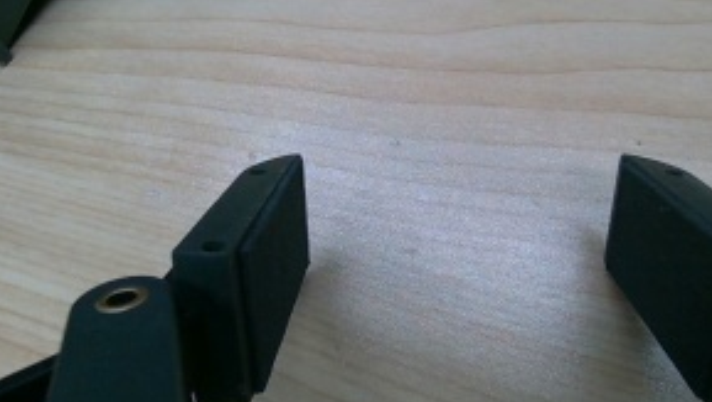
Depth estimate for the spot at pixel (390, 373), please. about 3.9 inches
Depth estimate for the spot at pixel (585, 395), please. about 3.6 inches
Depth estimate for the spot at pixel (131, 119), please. about 5.3 inches
